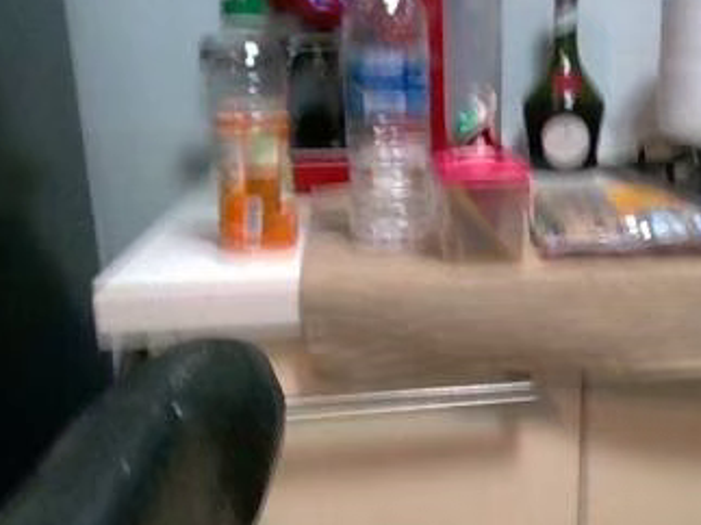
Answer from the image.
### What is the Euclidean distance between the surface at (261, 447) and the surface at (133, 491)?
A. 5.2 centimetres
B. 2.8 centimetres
B

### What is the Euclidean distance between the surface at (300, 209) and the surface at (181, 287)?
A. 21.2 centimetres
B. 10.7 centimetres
A

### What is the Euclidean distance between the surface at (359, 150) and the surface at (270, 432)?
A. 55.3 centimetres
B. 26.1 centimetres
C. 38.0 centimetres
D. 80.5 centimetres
A

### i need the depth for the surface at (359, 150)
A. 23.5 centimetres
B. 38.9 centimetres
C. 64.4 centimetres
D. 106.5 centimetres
C

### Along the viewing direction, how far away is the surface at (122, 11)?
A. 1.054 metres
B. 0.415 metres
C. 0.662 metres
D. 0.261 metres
A

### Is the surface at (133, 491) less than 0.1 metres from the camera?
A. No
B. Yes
B

